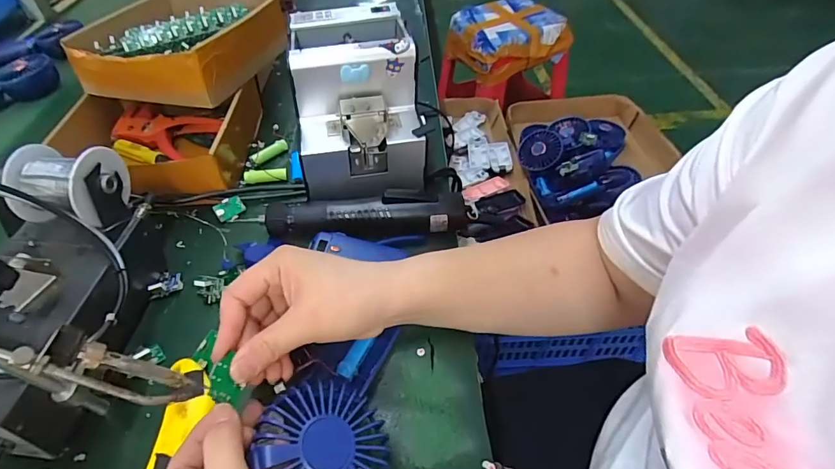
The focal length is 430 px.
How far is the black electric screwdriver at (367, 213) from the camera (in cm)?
43.2
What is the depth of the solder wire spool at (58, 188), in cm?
35.9
